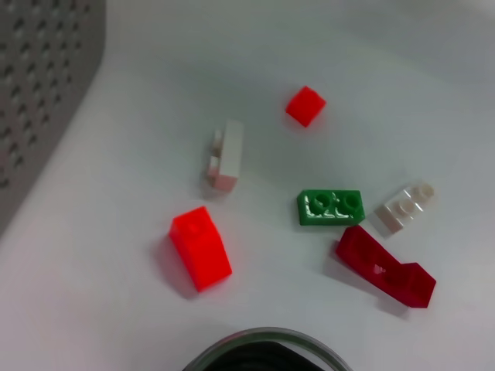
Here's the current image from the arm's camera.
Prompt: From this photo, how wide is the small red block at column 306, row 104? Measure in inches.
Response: 0.6 in.

